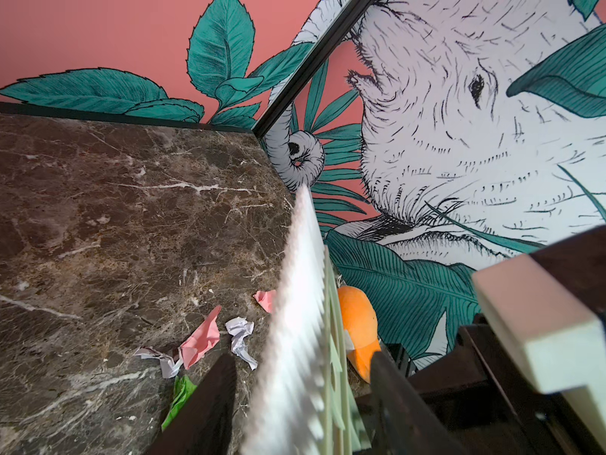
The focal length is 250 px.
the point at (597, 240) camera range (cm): 8.3
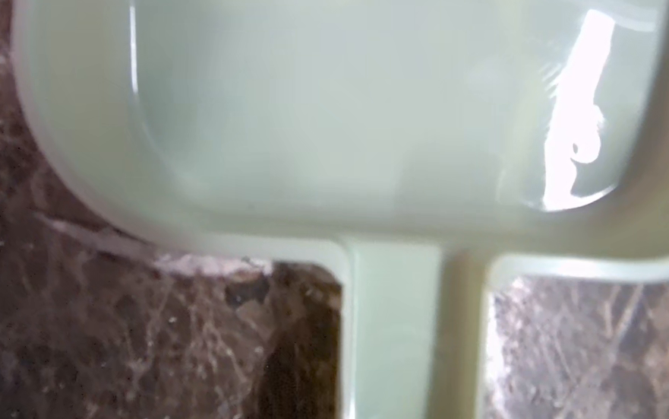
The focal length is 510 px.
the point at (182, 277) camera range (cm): 10.0
